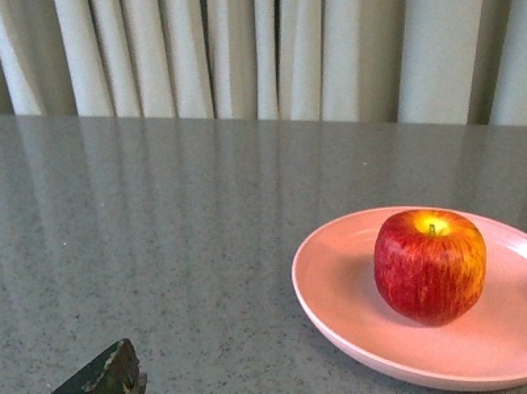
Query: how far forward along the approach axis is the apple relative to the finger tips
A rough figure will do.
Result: 178 mm.
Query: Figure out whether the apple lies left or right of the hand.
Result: Right.
